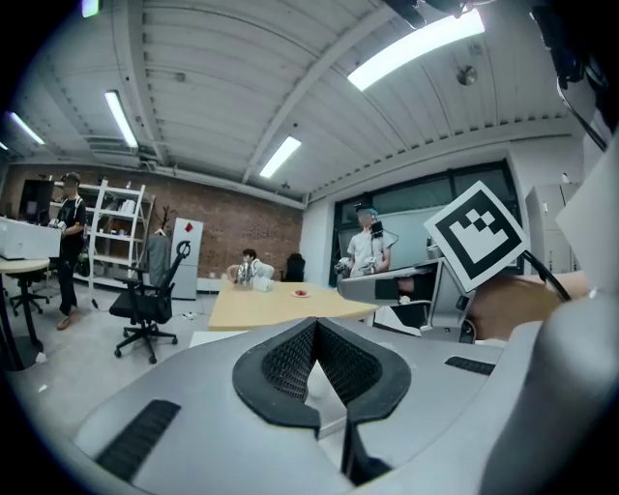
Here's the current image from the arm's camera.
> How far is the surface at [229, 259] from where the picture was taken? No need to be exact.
3.2 metres.
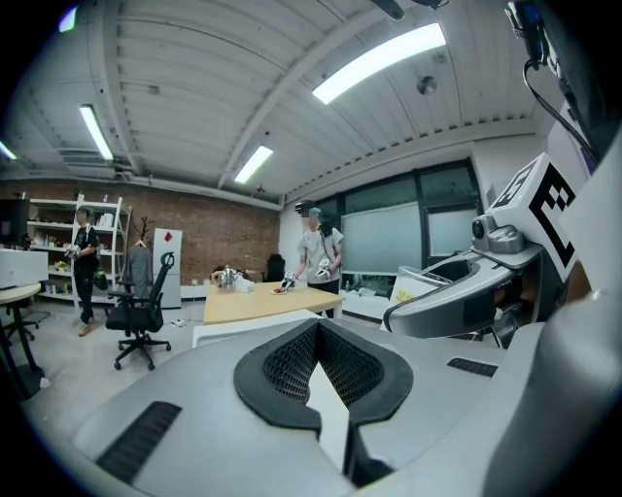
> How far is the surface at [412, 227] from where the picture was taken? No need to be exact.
2.2 metres.
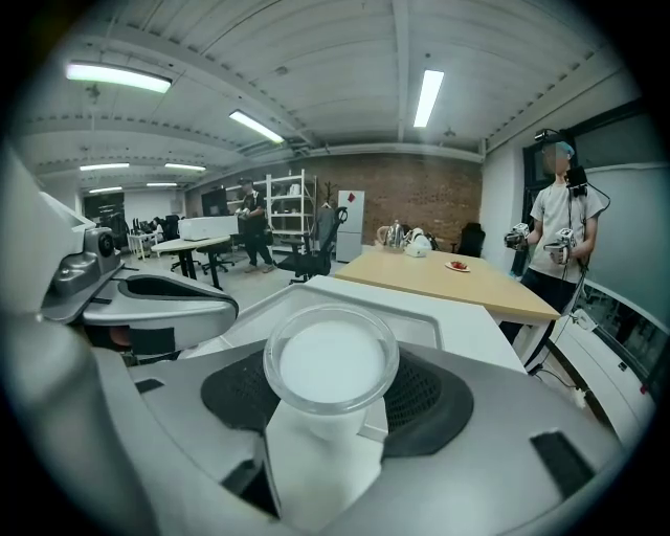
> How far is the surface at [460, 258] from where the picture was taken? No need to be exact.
1.1 metres.
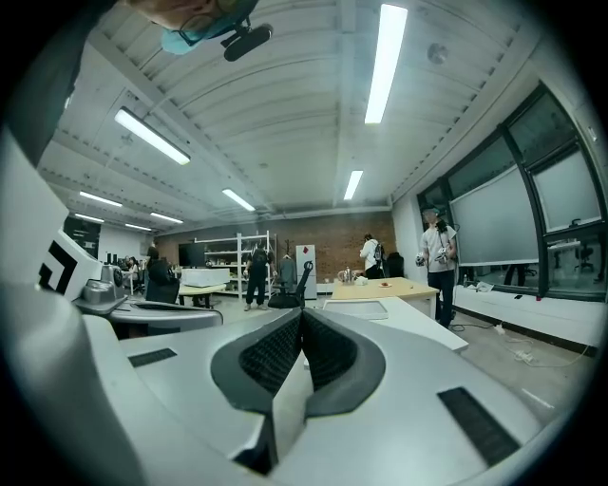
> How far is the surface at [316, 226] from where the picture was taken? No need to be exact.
4.5 metres.
